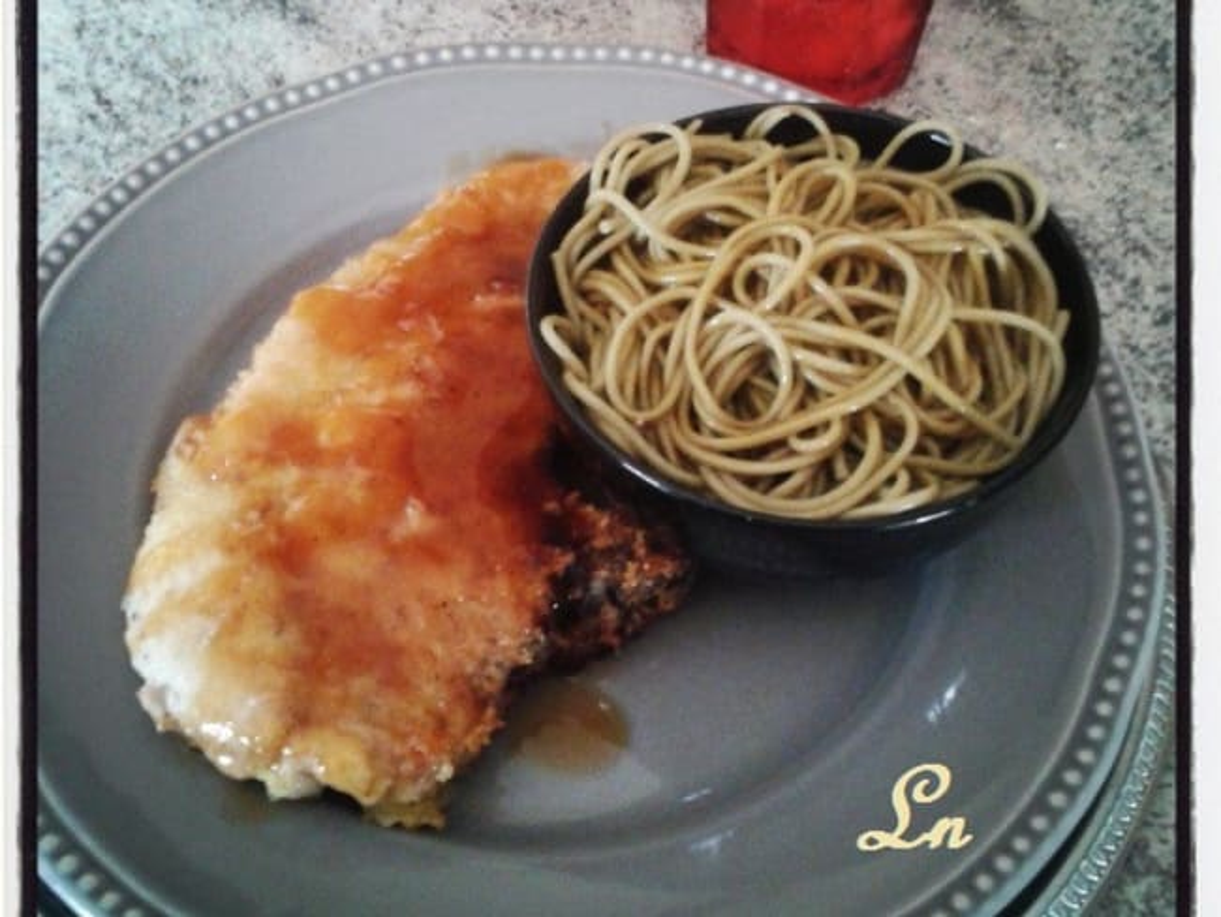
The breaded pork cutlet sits seventeen inches from the camera.
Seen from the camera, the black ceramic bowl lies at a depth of sixteen inches.
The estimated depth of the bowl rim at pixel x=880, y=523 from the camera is sixteen inches.
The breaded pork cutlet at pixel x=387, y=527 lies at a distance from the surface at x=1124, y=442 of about seven inches.
